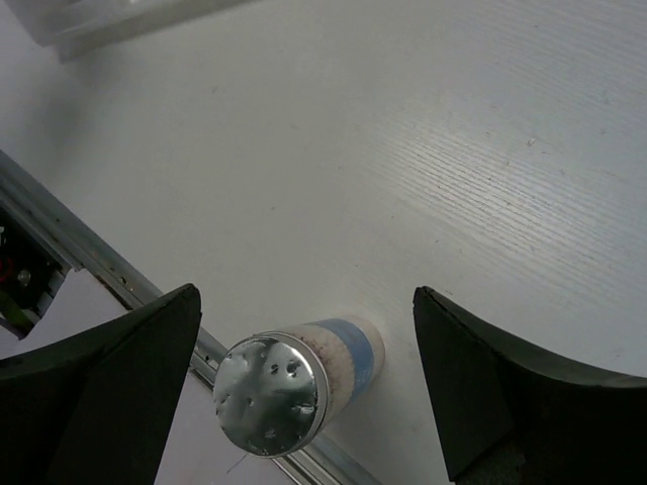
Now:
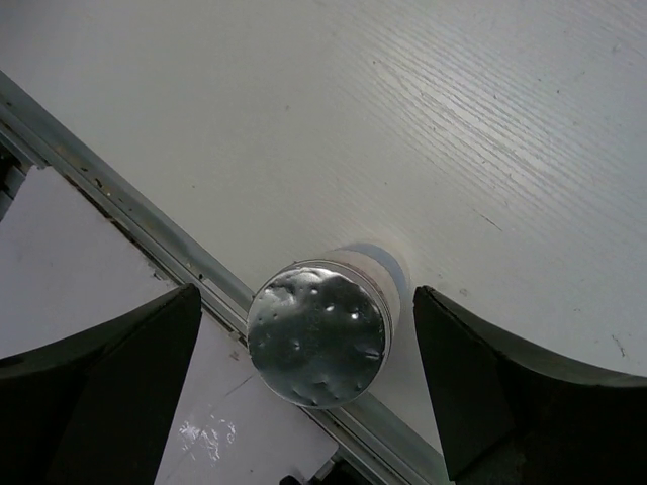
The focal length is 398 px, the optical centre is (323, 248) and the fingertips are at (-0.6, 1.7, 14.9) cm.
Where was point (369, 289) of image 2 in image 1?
[307, 354]
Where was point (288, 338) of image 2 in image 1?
[244, 397]
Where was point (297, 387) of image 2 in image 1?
[252, 439]
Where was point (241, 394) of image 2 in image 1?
[241, 468]
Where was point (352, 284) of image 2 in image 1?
[291, 350]
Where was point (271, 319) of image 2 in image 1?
[232, 382]
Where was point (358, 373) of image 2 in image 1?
[297, 425]
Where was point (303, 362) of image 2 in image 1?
[255, 416]
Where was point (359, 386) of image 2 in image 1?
[299, 436]
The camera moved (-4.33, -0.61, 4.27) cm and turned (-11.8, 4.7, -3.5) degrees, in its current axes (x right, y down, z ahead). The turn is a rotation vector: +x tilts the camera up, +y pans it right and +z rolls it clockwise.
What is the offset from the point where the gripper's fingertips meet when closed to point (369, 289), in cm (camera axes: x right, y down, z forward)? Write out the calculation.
In image 1: (307, 354)
Lens distortion: small
Corrected for the turn = (307, 354) rotated by (11.8, -4.7, 3.5) degrees = (271, 268)
Parallax in x = 271 - 369 = -98 px
Pixels from centre = 271 - 323 = -52 px
Depth = (focal length · move right - pixels from centre · move ahead) / parallax = (398 · (-4.33) - (-52) · 4.27) / (-98) = (-1723.34 - (-222.04)) / (-98) = -1501.3 / (-98) = 15.3 cm
Right of the camera = (x - centre x) · depth / focal length = (369 - 323) · 15.3 / 398 = 1.8 cm
Down from the camera = (y - centre y) · depth / focal length = (289 - 248) · 15.3 / 398 = 1.6 cm
Offset = (right, down, depth) - fingertips = (1.8, 1.6, 15.3) - (-0.6, 1.7, 14.9) = (2.4, -0.1, 0.4) cm
Would closing now pinch that exact spot? maybe
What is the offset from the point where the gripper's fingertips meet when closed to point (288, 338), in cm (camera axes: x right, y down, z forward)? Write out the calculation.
In image 1: (244, 397)
Lens distortion: small
Corrected for the turn = (244, 397) rotated by (11.8, -4.7, 3.5) degrees = (208, 305)
Parallax in x = 208 - 288 = -80 px
Pixels from centre = 208 - 323 = -115 px
Depth = (focal length · move right - pixels from centre · move ahead) / parallax = (398 · (-4.33) - (-115) · 4.27) / (-80) = (-1723.34 - (-491.05)) / (-80) = -1232.29 / (-80) = 15.4 cm
Right of the camera = (x - centre x) · depth / focal length = (288 - 323) · 15.4 / 398 = -1.4 cm
Down from the camera = (y - centre y) · depth / focal length = (338 - 248) · 15.4 / 398 = 3.5 cm
Offset = (right, down, depth) - fingertips = (-1.4, 3.5, 15.4) - (-0.6, 1.7, 14.9) = (-0.8, 1.8, 0.5) cm
Would closing now pinch that exact spot? maybe
